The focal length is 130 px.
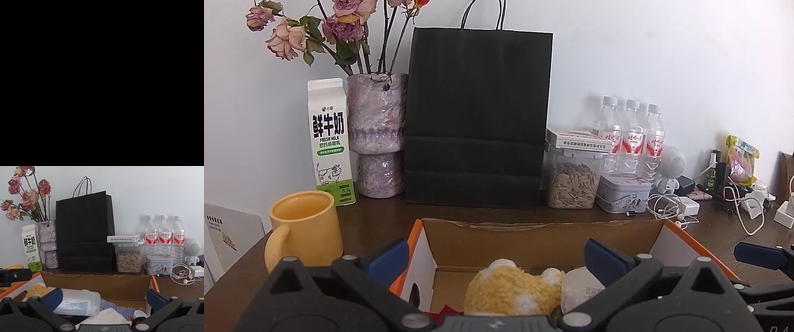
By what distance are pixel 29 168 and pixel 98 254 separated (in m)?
0.46

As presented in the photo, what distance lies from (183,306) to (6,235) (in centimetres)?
114.8

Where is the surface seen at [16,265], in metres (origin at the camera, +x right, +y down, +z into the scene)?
(-0.357, 0.064, 0.449)

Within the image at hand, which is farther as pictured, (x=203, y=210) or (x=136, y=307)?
(x=203, y=210)

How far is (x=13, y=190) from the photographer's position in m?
0.50

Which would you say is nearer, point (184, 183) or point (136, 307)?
point (136, 307)

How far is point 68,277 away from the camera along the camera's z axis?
0.34m

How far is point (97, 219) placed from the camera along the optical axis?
19.60 inches

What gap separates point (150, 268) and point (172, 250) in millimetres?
151

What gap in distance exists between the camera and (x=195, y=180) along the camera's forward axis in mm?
436

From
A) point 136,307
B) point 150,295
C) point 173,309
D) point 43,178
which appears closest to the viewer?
point 173,309

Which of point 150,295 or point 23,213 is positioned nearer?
point 150,295

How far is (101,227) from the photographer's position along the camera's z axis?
49.5cm

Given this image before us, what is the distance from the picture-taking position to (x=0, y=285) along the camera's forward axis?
0.12 meters

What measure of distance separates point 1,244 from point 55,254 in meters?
0.71

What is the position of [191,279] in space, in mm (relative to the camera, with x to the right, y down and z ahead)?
(318, 103, 367)

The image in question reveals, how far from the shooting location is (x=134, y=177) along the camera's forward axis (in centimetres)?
52.3

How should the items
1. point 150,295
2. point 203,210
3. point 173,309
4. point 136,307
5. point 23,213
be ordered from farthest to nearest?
point 23,213, point 203,210, point 136,307, point 150,295, point 173,309

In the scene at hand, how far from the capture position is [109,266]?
0.52m

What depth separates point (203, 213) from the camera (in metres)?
0.46

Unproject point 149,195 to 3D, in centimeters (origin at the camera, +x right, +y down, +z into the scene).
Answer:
(21.3, -24.6, 52.3)

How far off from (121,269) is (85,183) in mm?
447

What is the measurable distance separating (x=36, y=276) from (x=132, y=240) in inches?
12.94
